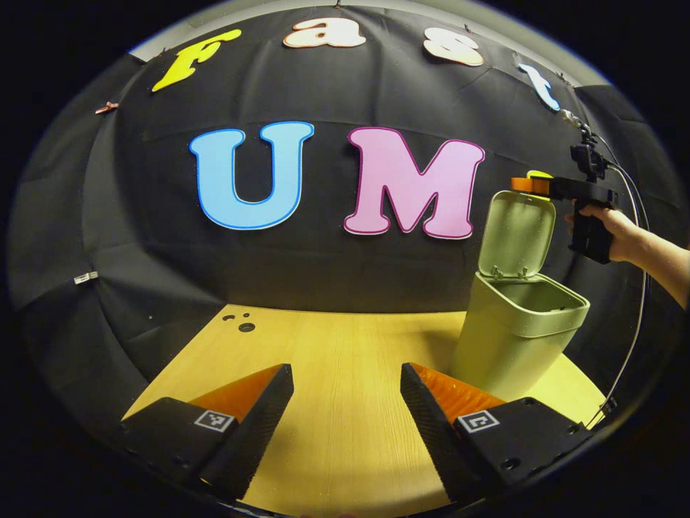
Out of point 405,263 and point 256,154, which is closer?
point 256,154

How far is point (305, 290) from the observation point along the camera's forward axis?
0.667 m

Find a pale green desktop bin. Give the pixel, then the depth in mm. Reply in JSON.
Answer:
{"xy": [518, 331], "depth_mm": 248}

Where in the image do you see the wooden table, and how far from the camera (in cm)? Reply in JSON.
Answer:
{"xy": [328, 360], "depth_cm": 50.6}

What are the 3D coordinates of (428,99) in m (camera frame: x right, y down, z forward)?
(0.210, -0.461, 0.422)

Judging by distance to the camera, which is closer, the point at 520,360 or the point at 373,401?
the point at 520,360

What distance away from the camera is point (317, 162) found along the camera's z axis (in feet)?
1.635

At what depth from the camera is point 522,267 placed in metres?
0.416

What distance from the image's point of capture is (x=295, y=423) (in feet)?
1.021

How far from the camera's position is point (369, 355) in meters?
0.523

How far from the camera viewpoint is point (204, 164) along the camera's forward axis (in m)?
0.467

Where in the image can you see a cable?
(641, 309)

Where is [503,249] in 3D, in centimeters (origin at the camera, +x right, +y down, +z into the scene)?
(33.5, -2.6, 40.4)

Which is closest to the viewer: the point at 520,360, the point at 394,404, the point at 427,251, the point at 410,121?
the point at 520,360

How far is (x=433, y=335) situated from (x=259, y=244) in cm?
56.7

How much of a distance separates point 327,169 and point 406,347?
0.546 m

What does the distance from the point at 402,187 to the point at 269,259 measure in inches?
16.24

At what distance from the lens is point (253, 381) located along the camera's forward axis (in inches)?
4.37

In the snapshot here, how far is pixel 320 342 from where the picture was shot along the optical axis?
1.879 ft

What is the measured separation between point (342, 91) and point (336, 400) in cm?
78.2
